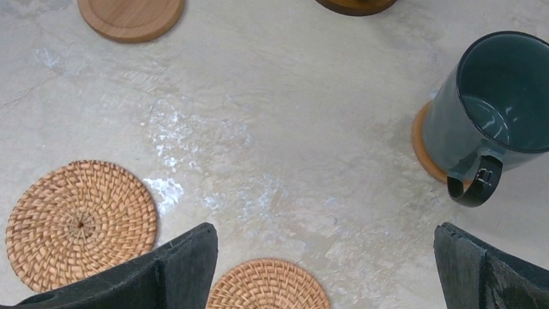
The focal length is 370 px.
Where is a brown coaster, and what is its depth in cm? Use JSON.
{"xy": [130, 11], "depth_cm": 32.6}
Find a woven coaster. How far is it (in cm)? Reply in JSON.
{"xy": [82, 218], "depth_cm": 28.1}
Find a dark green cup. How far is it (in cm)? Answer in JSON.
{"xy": [506, 107], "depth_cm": 31.7}
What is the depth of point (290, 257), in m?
0.296
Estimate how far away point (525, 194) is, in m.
0.332
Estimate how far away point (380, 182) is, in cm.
32.0
